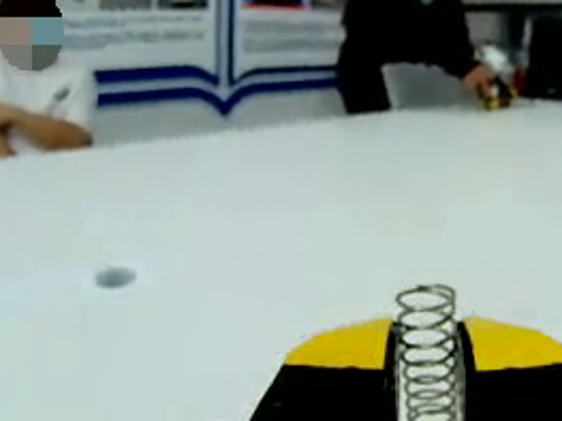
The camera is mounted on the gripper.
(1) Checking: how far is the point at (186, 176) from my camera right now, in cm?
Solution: 71.3 cm.
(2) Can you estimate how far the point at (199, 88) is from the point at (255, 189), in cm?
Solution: 164.9 cm.
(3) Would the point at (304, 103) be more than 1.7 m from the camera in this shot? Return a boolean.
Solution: True
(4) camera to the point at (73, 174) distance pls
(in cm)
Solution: 72.8 cm.
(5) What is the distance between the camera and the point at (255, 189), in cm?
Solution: 64.8 cm.
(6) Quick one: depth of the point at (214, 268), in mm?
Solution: 429 mm.
